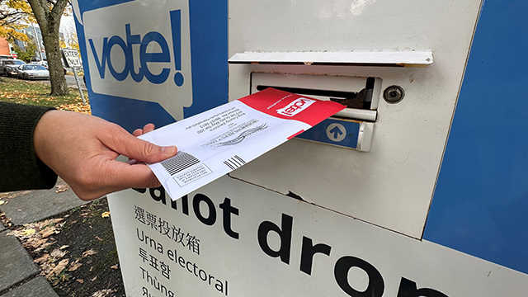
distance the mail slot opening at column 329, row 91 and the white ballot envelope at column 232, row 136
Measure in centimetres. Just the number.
12.9
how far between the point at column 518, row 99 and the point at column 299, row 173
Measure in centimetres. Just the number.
24.8
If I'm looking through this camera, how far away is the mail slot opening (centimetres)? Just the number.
39.4
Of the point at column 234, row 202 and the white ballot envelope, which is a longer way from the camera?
point at column 234, row 202
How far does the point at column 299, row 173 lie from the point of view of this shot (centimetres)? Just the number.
44.6
